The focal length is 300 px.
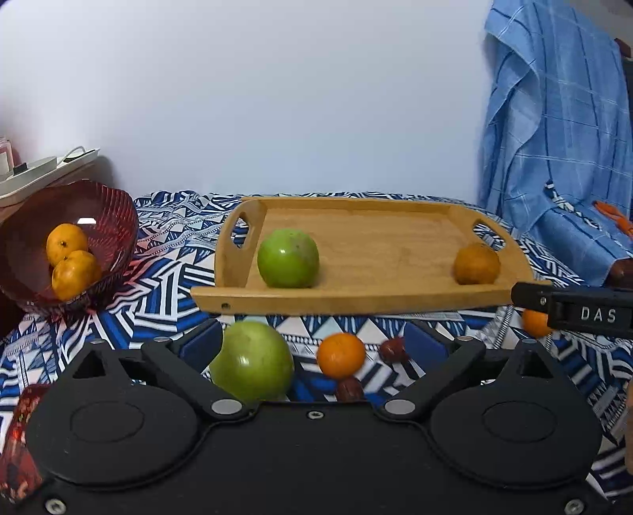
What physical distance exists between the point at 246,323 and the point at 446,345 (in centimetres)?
12.4

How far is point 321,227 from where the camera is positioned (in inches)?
15.83

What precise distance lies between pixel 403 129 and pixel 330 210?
320 mm

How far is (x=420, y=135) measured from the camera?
62.3 centimetres

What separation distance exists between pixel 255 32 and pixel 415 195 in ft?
1.725

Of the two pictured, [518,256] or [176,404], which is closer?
[176,404]

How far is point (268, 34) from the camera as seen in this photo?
477mm

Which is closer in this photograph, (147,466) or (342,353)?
(147,466)

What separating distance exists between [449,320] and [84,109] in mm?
797

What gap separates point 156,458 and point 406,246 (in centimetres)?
35.7

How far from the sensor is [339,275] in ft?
0.991

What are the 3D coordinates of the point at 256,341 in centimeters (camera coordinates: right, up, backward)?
(-3.5, -5.4, -16.7)

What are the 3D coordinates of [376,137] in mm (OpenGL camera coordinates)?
(134, 251, -616)

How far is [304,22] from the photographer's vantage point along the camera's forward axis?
1.552 ft

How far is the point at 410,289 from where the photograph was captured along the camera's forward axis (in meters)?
0.248

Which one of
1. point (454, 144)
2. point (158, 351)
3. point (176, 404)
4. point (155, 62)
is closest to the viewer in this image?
point (176, 404)

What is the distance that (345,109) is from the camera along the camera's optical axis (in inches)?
22.76

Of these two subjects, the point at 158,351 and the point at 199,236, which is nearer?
the point at 158,351

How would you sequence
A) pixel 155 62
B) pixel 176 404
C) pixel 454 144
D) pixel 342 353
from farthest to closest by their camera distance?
pixel 454 144 → pixel 155 62 → pixel 342 353 → pixel 176 404

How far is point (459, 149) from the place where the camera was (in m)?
0.650

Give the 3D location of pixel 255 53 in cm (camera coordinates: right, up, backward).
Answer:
(-12.2, 40.0, -49.4)

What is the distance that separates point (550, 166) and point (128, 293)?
34.58 inches

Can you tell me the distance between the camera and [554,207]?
1.638 ft
